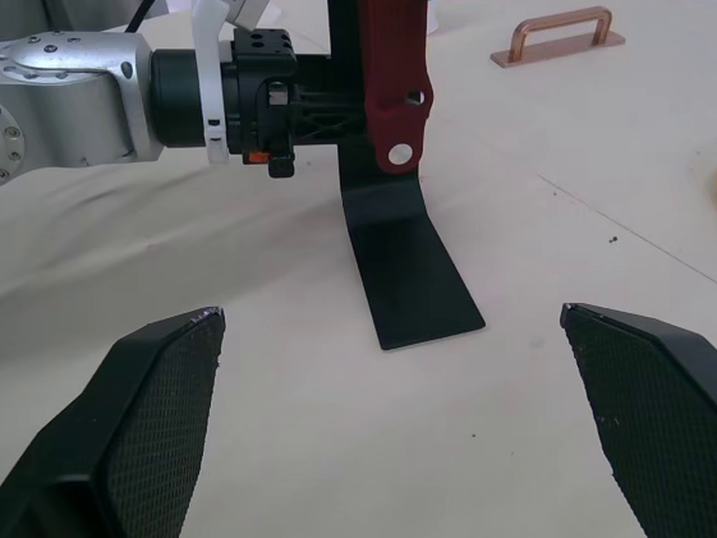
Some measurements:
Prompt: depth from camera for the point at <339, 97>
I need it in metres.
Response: 0.246 m

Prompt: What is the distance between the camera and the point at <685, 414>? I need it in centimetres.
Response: 6.8 cm

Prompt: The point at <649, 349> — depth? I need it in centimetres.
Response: 7.6 cm

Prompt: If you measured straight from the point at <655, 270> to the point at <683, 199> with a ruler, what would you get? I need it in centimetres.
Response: 7.3 cm

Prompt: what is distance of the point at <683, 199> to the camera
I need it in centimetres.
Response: 31.6 cm

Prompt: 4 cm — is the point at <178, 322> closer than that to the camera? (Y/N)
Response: N

